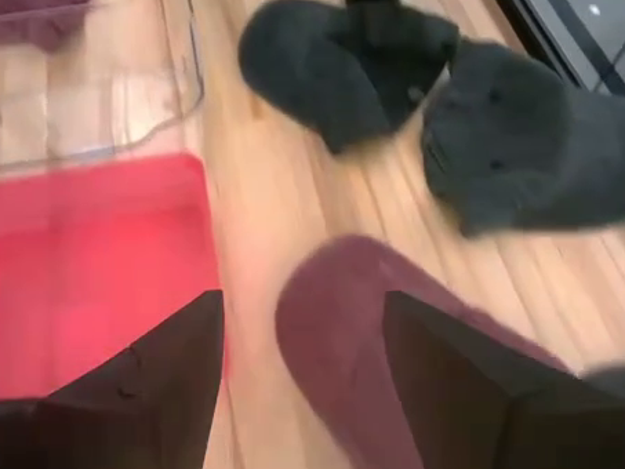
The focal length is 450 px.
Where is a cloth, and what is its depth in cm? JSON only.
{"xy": [547, 152], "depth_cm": 38.3}
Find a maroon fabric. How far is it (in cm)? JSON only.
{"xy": [329, 315], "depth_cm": 33.9}
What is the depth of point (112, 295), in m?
0.383
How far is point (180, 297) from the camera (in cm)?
38.3
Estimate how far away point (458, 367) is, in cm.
7.3
